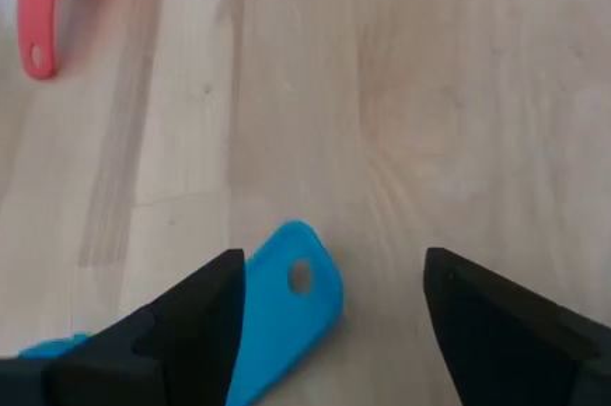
[INFO] tool-frame move to the handle seen at 30,6 (millimeters; count right and down and forward as positive): -145, -63, +156
